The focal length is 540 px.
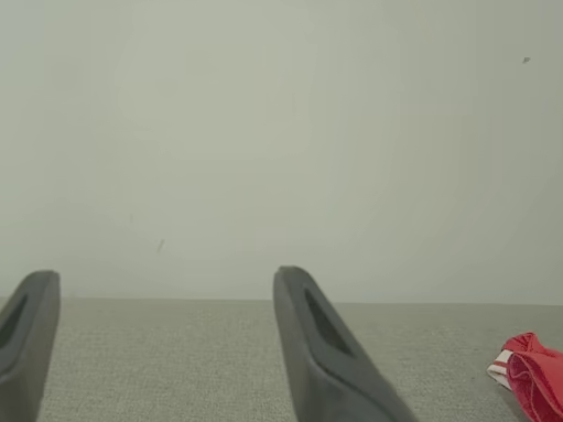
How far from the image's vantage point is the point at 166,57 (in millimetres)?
577

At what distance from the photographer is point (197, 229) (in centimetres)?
62.6

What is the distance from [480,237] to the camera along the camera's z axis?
2.085 feet

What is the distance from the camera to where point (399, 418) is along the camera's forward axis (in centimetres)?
7.6

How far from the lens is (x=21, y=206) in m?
0.613

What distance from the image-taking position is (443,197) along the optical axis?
2.046 feet

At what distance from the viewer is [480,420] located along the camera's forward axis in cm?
33.2

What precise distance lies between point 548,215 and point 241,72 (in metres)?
0.359

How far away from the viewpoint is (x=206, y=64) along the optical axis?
1.906 ft

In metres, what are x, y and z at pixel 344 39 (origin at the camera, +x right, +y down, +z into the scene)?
(0.059, -0.170, 0.581)

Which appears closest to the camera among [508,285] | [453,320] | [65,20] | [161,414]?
[161,414]

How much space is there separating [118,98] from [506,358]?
0.444m

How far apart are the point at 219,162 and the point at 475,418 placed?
14.69 inches

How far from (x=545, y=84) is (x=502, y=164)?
0.277ft

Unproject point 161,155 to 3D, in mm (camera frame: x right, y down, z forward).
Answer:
(-134, -62, 603)

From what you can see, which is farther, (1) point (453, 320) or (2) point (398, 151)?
(2) point (398, 151)

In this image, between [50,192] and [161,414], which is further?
[50,192]

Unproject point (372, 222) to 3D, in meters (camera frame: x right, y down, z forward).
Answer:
(0.099, 0.013, 0.628)

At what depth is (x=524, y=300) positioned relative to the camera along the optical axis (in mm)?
653

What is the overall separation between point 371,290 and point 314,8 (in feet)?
1.017

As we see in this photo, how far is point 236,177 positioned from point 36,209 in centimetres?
24.2

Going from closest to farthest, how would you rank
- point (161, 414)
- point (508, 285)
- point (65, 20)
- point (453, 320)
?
1. point (161, 414)
2. point (453, 320)
3. point (65, 20)
4. point (508, 285)
